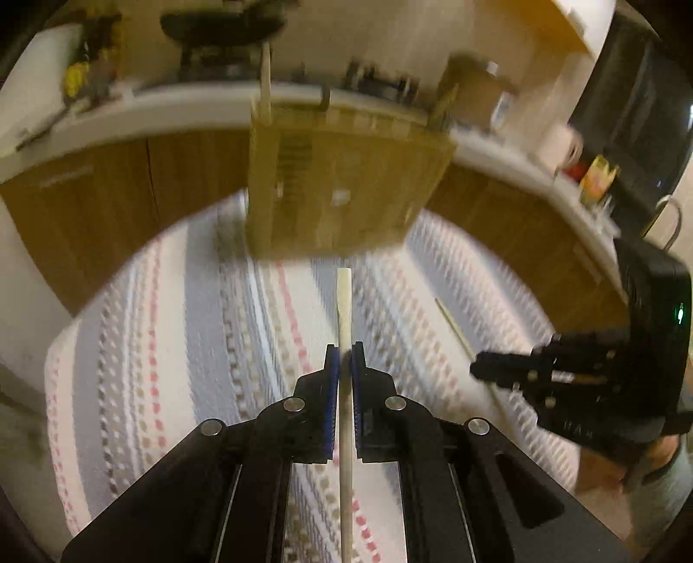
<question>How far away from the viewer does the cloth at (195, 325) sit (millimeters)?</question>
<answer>196 millimetres.</answer>
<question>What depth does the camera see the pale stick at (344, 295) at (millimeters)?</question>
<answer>138 millimetres.</answer>
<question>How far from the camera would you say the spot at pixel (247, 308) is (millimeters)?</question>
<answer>219 millimetres.</answer>
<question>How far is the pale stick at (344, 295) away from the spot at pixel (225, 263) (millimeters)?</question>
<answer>157 millimetres.</answer>
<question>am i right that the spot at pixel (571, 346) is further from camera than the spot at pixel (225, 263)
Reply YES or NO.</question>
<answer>NO.</answer>
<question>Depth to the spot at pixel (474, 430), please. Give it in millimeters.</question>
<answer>65 millimetres.</answer>
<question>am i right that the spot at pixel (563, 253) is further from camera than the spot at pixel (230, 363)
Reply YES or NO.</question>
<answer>YES.</answer>
